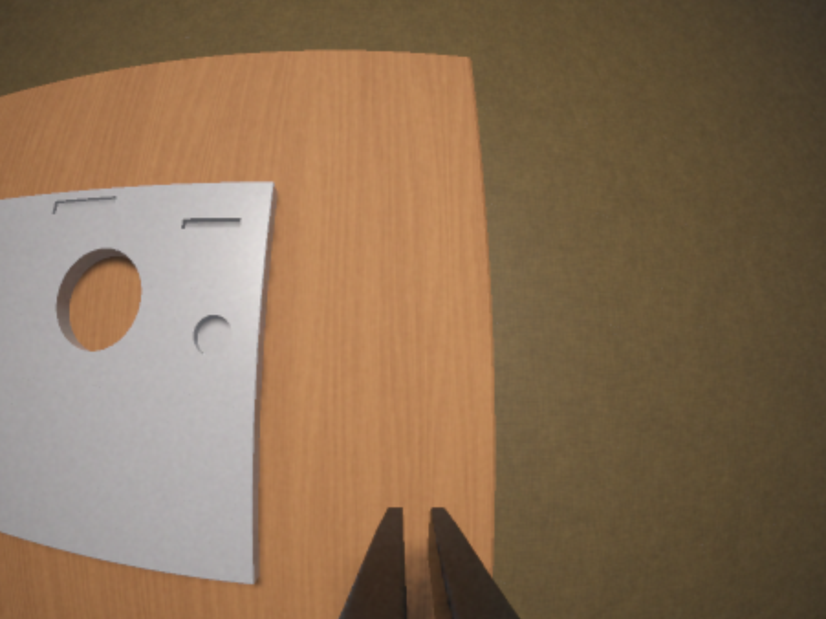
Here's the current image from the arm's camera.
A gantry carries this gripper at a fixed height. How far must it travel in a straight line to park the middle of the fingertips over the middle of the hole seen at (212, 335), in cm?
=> 11
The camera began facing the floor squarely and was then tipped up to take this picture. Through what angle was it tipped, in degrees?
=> 14
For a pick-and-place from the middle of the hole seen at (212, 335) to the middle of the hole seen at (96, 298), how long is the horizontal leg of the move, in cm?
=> 7
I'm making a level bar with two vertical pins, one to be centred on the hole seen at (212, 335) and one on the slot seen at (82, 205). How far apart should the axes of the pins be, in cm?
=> 11
